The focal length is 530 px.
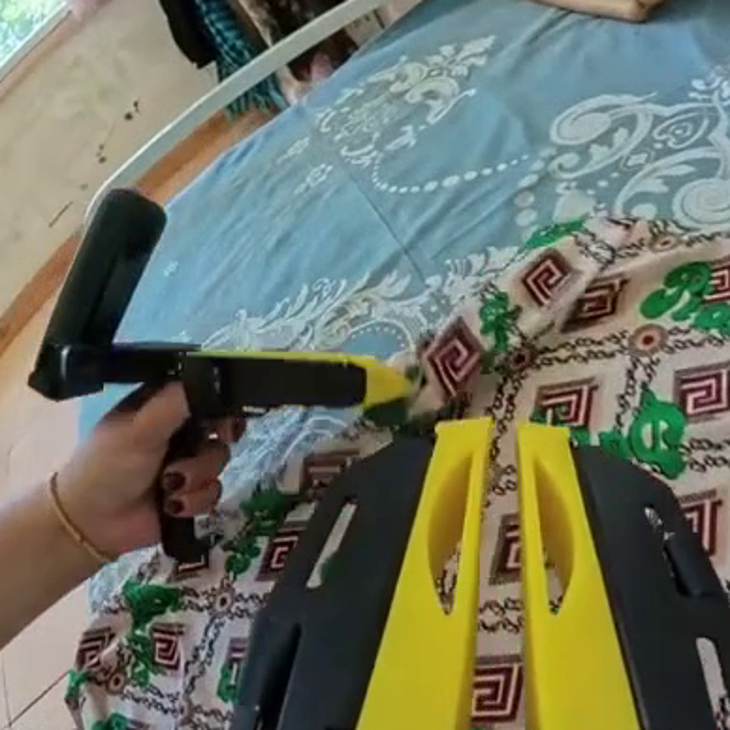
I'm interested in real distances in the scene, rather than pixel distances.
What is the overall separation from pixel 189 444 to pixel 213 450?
0.015 metres

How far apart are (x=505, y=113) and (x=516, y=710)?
60.5cm

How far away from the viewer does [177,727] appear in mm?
360

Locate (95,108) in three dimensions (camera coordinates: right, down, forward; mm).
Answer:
(-1603, -1472, 2749)

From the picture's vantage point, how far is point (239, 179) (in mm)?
843

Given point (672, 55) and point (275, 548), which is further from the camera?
point (672, 55)

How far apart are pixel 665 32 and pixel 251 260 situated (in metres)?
0.596

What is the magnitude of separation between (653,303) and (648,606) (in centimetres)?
33.1

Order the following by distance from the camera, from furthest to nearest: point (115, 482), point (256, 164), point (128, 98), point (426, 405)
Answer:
point (128, 98) → point (256, 164) → point (426, 405) → point (115, 482)

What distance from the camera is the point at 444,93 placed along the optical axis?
0.682 metres

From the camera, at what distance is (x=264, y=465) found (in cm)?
44.8

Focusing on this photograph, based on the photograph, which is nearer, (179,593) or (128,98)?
(179,593)

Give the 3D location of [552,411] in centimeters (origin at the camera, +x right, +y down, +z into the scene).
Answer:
(12.6, 2.9, 33.9)

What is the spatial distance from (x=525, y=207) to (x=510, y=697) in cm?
41.1

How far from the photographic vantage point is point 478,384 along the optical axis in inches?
15.02

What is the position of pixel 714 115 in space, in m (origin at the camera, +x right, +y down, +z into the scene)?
(0.324, -0.263, 0.416)

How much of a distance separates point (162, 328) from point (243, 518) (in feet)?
1.168

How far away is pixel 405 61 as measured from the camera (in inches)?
31.85

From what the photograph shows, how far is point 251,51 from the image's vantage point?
2135 millimetres

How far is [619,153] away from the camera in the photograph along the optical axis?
45.1 centimetres

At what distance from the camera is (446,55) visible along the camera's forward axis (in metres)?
0.752

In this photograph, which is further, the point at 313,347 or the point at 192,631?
the point at 313,347

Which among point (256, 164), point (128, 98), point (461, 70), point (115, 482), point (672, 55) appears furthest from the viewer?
point (128, 98)
